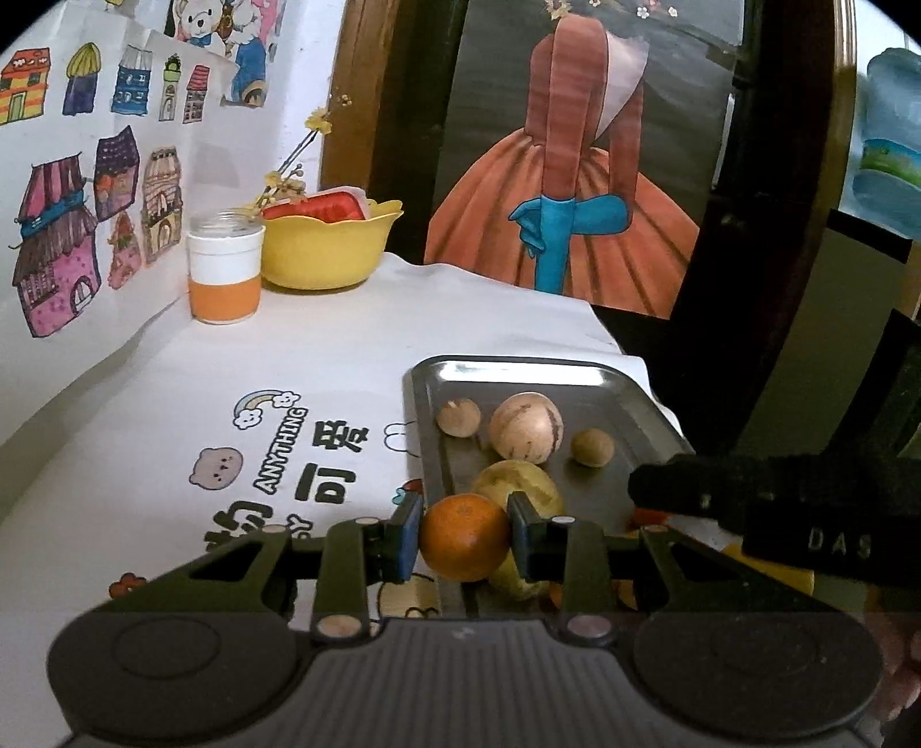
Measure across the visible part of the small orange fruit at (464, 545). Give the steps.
Real size ≈ 3.0 cm
Opposite edges: (464, 493), (464, 582)
Size in the image = 582 - 493 = 89 px
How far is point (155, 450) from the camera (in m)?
0.220
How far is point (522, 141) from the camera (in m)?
0.713
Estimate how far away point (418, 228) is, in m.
0.812
